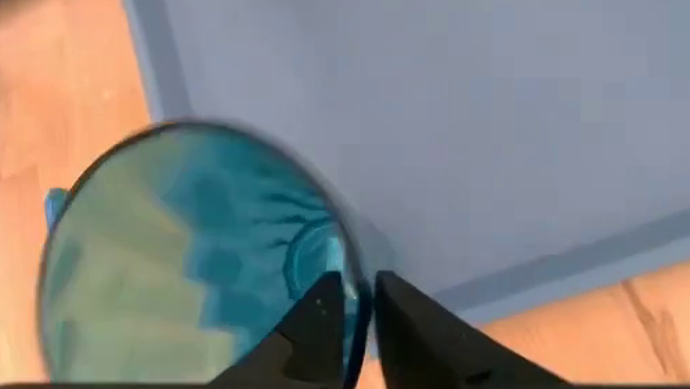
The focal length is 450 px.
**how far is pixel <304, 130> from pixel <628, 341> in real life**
~7.8 inches

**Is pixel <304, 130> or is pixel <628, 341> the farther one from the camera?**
pixel <304, 130>

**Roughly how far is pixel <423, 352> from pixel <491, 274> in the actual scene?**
~6.7 inches

